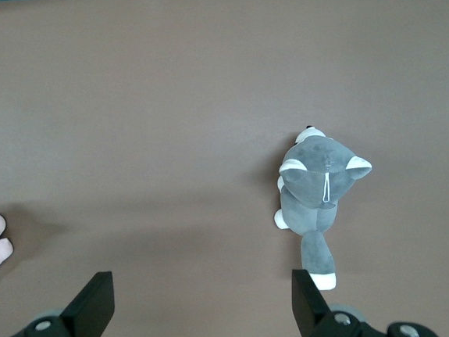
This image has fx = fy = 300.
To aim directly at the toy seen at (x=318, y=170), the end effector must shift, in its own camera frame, up.
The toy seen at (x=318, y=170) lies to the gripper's right.
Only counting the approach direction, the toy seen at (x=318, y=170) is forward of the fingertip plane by 0.294 m.
